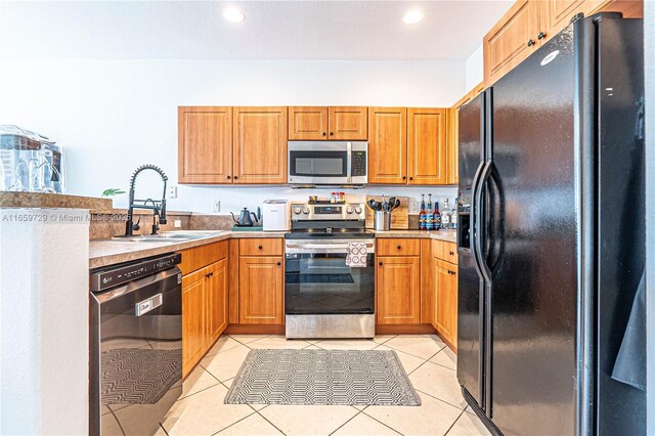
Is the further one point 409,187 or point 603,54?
point 409,187

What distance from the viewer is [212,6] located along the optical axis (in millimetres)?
2258

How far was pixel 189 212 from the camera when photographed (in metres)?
3.08

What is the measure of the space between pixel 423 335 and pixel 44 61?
4627mm

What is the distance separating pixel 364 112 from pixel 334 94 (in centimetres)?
52

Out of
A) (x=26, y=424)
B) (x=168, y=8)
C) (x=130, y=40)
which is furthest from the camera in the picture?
(x=130, y=40)

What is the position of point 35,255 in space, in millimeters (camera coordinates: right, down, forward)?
(-746, 95, 754)

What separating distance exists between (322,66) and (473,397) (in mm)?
3080

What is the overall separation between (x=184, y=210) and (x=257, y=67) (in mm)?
1693

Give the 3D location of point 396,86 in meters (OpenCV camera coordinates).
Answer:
(0.73, -1.39, 3.12)

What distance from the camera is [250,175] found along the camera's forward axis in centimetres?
282

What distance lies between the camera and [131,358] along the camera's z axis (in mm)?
1104

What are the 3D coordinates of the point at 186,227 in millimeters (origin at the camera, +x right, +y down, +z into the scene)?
(-1441, 100, 3023)

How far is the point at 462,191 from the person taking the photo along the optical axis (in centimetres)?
159

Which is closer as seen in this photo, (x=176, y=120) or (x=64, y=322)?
(x=64, y=322)

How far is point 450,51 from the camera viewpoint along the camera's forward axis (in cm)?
291

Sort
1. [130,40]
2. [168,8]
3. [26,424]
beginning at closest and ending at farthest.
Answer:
[26,424]
[168,8]
[130,40]

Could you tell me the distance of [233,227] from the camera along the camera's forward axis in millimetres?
2842

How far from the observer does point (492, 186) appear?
1250mm

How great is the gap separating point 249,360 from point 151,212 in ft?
4.50

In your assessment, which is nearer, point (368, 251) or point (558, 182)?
point (558, 182)

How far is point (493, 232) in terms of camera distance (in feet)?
4.08

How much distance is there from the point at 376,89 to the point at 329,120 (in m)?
0.74
